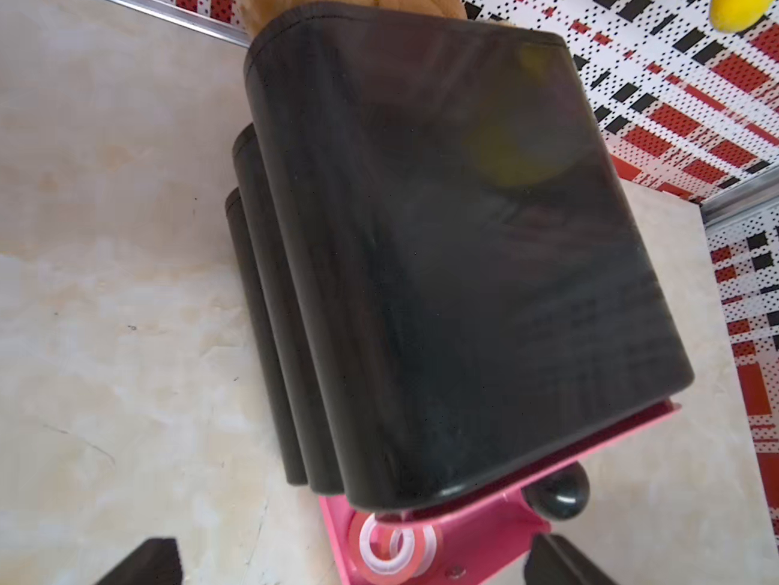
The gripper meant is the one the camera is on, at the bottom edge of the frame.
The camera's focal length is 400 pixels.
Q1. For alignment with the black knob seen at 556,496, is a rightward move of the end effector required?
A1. Yep

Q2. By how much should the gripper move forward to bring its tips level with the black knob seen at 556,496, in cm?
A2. Approximately 6.9 centimetres

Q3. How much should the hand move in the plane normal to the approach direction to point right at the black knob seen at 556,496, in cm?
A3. Right by 9.4 centimetres, then down by 5.8 centimetres

